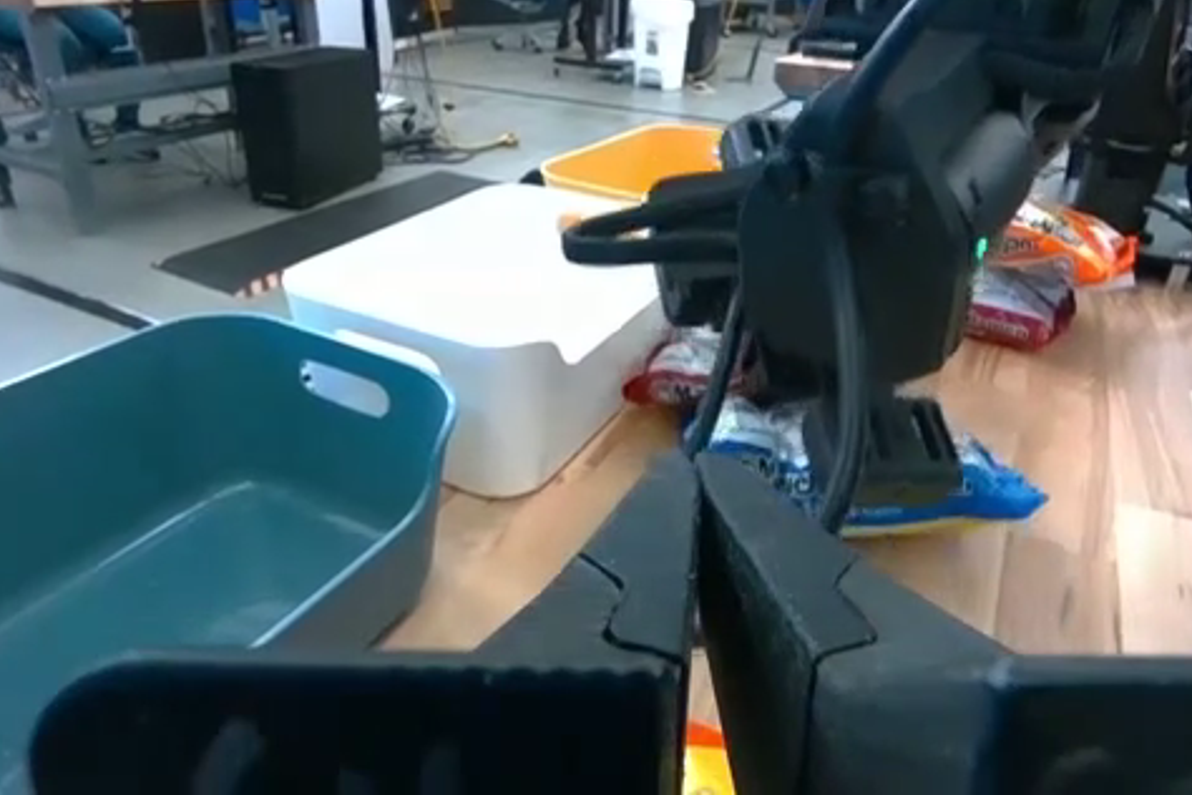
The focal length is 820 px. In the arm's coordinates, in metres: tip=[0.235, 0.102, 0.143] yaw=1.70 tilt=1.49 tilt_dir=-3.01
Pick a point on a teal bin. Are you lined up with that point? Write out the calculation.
Teal bin: pixel (119, 532)
Where the gripper would land, going straight down: below the picture
Error right in the picture ~ -0.208 m
Error up in the picture ~ 0.164 m
Picture right, in the arm's axes = (cos(yaw), sin(yaw)) = (cos(1.70), sin(1.70)) = (-0.129, 0.992)
Picture up, in the arm's axes = (-sin(yaw), cos(yaw)) = (-0.992, -0.129)
Move = error right * picture right + error up * picture up = -0.208 * (-0.129, 0.992) + 0.164 * (-0.992, -0.129) = (-0.136, -0.227) m
Goal = tip + move = (0.235, 0.102) + (-0.136, -0.227) = (0.099, -0.125) m
Length of the move = sqrt((-0.136)**2 + (-0.227)**2) = 0.265 m
Lined up (within 0.02 m)? 0.265 >= 0.02, so no
